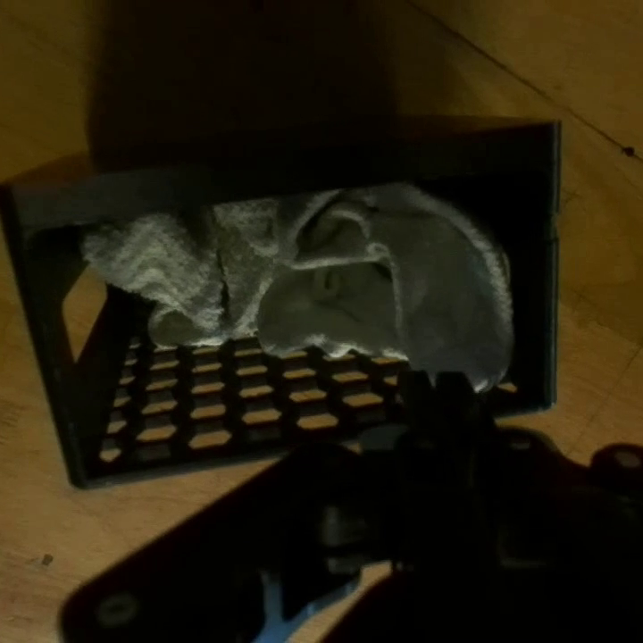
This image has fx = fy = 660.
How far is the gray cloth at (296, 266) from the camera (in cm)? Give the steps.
True size ≈ 12.4 cm
Opposite edges: (83, 237), (512, 297)
Size in the image = √((512 - 83)² + (297 - 237)²) = 433 px
Depth = focal length × true size / size in the image = 660 × 12.4 / 433 = 18.9 cm
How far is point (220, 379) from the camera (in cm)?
21.7
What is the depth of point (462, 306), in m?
0.190
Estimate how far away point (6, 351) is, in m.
0.288
